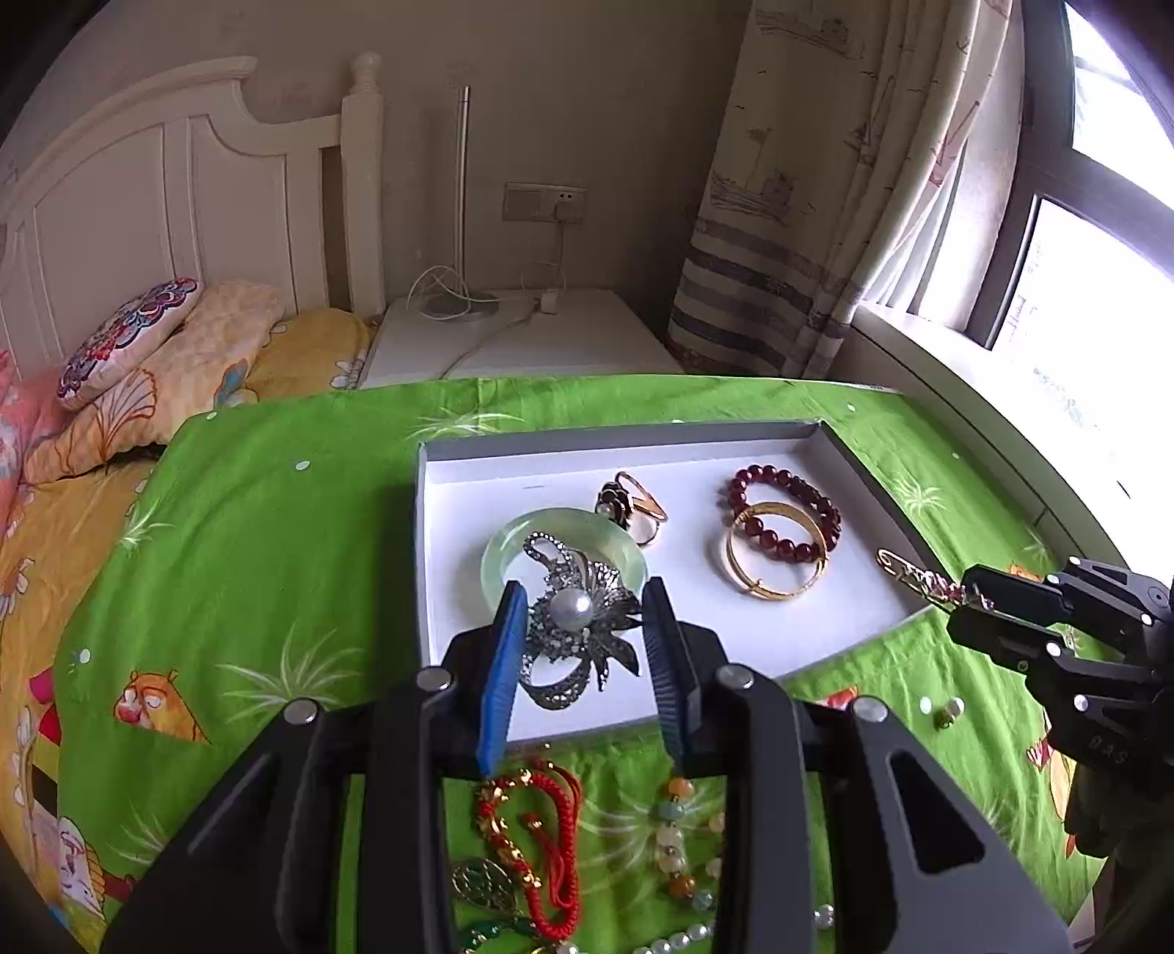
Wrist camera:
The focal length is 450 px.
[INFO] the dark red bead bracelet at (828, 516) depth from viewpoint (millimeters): 263
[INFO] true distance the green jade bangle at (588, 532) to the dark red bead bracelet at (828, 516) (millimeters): 161
